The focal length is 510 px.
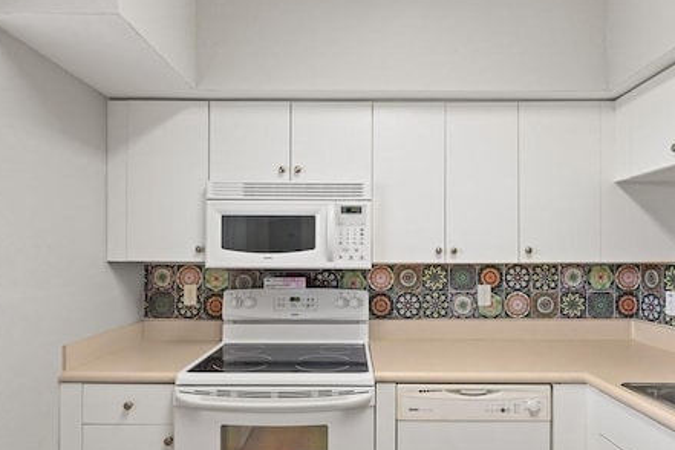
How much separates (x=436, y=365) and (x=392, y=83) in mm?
1149

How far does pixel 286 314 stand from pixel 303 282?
17 cm

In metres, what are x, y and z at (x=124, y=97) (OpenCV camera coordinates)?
(-0.91, -0.54, 2.26)

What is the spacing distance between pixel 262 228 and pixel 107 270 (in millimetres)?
697

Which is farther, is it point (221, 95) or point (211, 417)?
point (221, 95)

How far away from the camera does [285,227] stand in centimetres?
215

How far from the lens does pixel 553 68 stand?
2.13 meters

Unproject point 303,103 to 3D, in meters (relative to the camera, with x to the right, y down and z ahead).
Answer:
(-0.14, -0.52, 2.24)

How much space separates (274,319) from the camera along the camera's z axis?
7.71 ft

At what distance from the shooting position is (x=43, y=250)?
1782mm

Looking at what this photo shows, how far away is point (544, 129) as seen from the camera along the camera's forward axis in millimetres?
2212

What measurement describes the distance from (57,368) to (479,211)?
175cm

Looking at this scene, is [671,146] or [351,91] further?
[351,91]

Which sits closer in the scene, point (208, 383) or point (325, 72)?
point (208, 383)

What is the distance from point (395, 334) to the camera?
243 cm

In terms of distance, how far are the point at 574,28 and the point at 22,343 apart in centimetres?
237

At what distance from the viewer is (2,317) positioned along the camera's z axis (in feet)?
5.15

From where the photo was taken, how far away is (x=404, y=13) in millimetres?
2167

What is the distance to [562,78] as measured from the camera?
6.96 ft

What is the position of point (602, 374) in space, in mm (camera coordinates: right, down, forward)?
(925, 521, 1718)

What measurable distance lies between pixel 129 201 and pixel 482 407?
5.46ft
